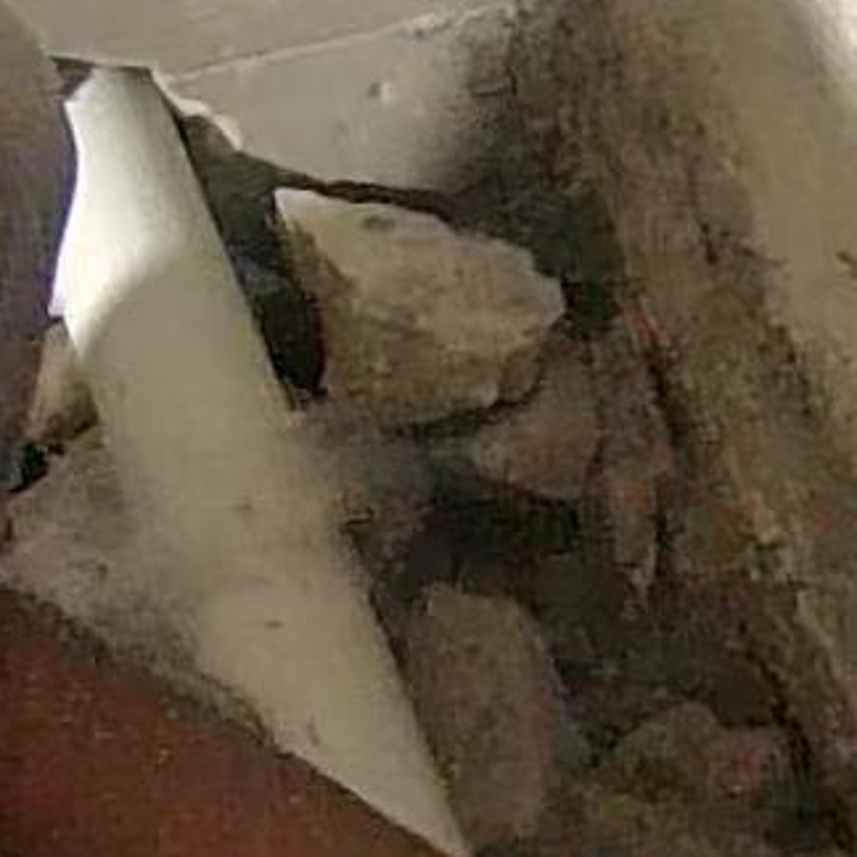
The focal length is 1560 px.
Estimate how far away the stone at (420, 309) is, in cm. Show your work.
Endpoints: (306, 294), (564, 296)
Actual size ~ 13.9 cm
Apparent size = sqrt((564 - 306)**2 + (296 - 294)**2) = 258 px
Depth = focal length * actual size / apparent size = 1560 * 13.9 / 258 = 84.0 cm
